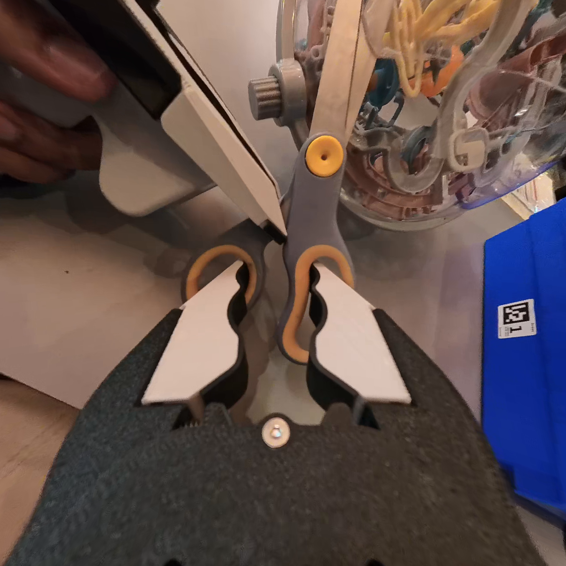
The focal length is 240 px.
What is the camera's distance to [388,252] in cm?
24.5

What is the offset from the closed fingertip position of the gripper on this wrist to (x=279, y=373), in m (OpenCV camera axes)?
(-0.003, 0.076, 0.010)

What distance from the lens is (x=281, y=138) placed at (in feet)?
0.773

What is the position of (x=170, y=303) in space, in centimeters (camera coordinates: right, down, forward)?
(-7.1, 1.3, 15.0)

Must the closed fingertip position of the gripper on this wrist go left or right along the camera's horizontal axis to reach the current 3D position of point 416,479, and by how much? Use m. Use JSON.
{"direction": "right", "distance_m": 0.026}

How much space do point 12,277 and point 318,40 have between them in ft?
0.651

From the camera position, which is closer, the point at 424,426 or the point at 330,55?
the point at 424,426

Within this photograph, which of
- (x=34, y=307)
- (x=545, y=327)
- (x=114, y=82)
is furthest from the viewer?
(x=545, y=327)

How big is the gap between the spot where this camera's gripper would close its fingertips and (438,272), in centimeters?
21.0

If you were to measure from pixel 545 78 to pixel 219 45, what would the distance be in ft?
0.892

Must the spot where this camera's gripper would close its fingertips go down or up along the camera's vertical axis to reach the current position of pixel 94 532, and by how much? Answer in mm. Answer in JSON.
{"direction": "down", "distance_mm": 56}

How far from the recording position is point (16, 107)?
0.091 metres

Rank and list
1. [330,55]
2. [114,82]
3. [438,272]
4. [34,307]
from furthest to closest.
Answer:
1. [438,272]
2. [34,307]
3. [330,55]
4. [114,82]

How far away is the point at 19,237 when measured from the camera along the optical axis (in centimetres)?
13.0

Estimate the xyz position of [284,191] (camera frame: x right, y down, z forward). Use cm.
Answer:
(0.1, -8.3, 21.6)

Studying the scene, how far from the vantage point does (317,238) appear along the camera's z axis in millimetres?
115

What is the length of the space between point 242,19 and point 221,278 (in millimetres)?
336

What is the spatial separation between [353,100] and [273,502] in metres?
0.142

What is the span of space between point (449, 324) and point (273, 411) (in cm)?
20.5

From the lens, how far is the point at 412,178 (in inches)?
5.49

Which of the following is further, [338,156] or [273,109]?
[273,109]

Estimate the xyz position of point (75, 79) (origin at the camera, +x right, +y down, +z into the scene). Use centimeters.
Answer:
(-6.4, -6.3, 7.4)

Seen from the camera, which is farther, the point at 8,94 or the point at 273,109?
the point at 273,109

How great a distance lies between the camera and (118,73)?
7.0 cm

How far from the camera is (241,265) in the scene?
121 mm

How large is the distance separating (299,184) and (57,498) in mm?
119

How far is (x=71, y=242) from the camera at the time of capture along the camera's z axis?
13.9 cm
